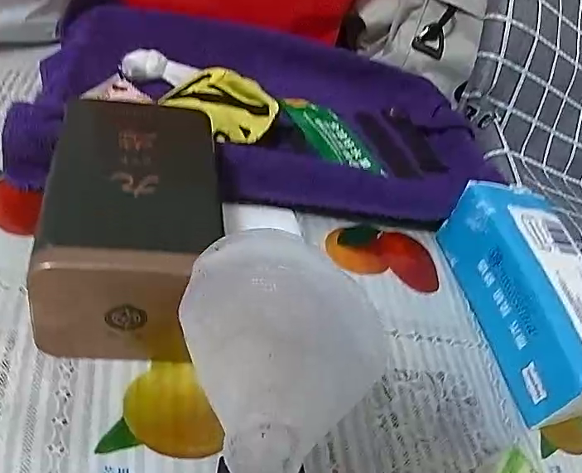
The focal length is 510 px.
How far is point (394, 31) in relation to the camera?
506 millimetres

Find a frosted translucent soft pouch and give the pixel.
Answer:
(282, 331)

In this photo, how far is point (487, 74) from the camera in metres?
0.451

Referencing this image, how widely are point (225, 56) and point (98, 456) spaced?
14.15 inches

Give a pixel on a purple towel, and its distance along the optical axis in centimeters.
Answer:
(348, 191), 32.4 centimeters

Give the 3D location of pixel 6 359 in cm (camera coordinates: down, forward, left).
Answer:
(5.0, 19.7, 12.7)

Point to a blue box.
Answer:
(539, 298)

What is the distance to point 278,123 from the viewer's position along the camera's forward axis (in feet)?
1.265

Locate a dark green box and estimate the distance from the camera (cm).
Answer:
(125, 215), 19.6 cm

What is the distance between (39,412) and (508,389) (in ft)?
0.878

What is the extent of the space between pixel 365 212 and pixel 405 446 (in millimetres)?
155

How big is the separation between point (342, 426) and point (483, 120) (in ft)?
1.158

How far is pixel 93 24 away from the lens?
37.5cm

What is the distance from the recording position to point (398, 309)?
30.5 cm

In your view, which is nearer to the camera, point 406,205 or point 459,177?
point 406,205

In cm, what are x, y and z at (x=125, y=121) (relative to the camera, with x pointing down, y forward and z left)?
(-6.0, 24.1, 8.0)

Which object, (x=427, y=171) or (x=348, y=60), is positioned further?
(x=348, y=60)

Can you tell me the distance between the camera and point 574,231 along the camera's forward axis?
0.422 m

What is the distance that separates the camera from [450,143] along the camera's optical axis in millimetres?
449

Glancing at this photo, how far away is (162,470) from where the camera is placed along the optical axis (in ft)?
0.616

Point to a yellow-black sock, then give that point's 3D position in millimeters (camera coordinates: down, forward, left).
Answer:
[224,103], at (-95, 352, 45)

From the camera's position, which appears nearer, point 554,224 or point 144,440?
point 144,440
